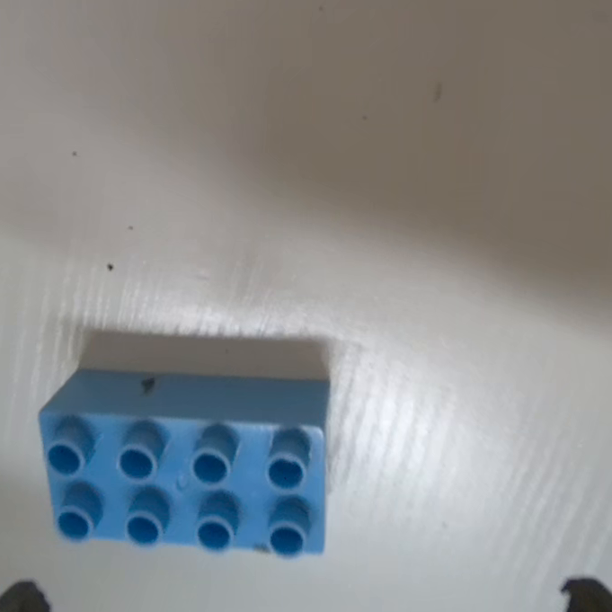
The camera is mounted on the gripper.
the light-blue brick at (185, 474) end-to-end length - 6.2 cm.
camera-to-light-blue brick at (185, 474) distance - 13.3 cm.
